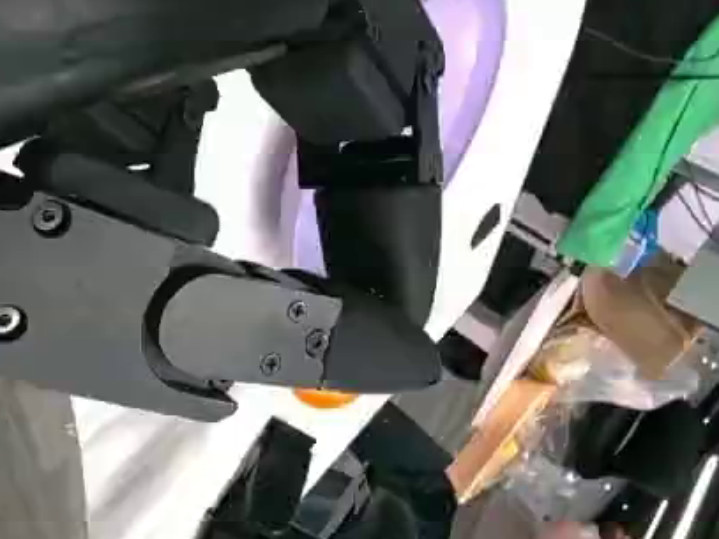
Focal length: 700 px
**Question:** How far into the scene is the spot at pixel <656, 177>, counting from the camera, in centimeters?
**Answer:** Approximately 96.4 cm

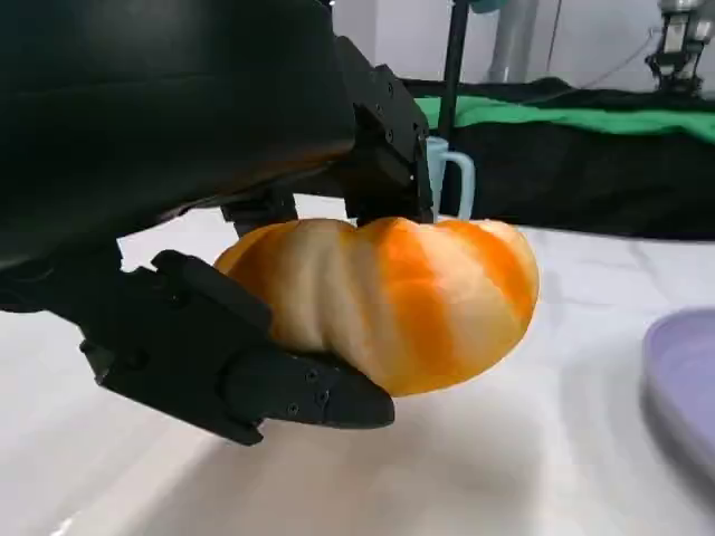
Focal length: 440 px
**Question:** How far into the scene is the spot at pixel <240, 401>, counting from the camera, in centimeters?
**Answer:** Approximately 9.1 cm

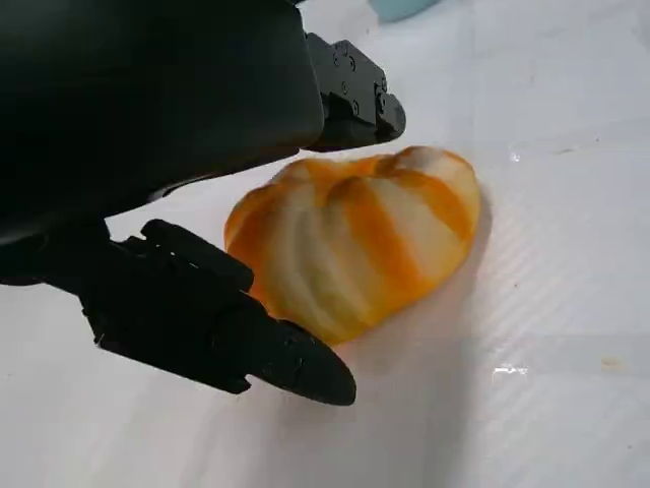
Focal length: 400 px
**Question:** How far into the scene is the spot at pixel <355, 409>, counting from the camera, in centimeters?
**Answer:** Approximately 13.7 cm

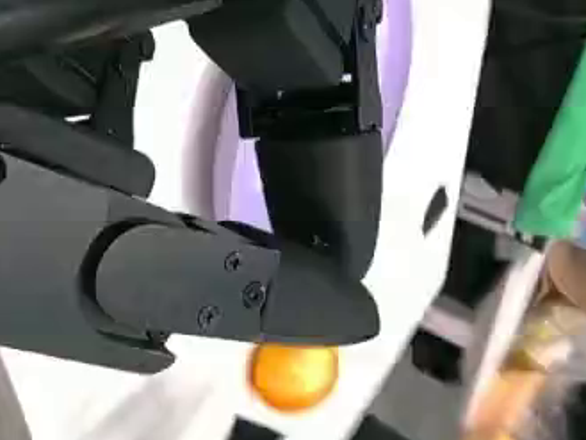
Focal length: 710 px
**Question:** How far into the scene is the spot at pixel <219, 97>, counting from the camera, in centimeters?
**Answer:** Approximately 33.5 cm

